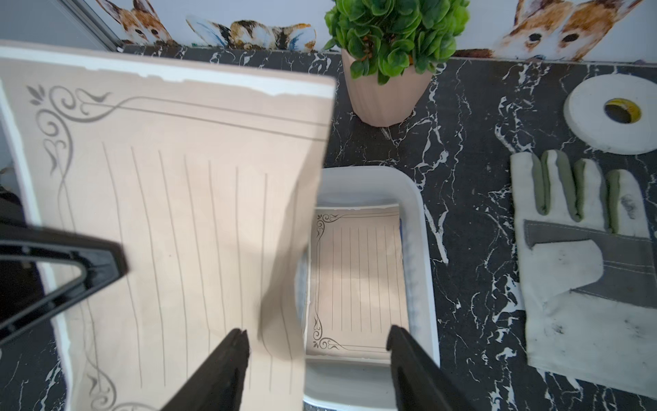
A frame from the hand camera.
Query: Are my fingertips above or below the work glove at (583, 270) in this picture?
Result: Below.
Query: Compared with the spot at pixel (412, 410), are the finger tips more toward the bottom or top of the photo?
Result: Top.
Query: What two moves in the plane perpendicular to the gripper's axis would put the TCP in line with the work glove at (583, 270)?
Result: Right: 31.4 cm / down: 9.5 cm.
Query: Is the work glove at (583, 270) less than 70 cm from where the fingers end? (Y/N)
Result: Y.
